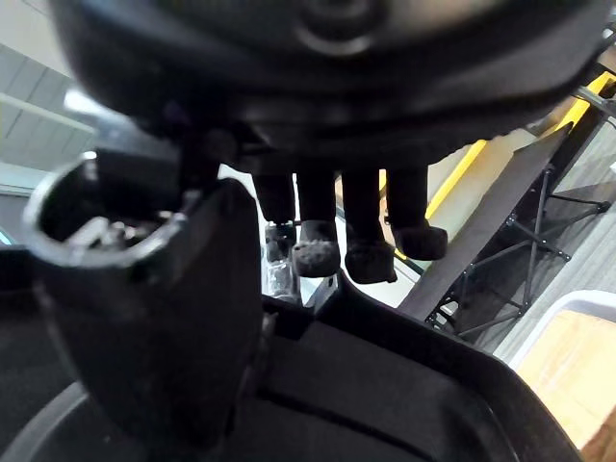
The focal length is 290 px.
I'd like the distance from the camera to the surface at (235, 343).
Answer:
It's 2.8 inches away.
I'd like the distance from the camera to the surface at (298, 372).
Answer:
It's 3.7 inches away.
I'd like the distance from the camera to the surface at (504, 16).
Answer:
It's 1.6 inches away.
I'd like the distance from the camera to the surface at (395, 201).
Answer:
It's 4.5 inches away.
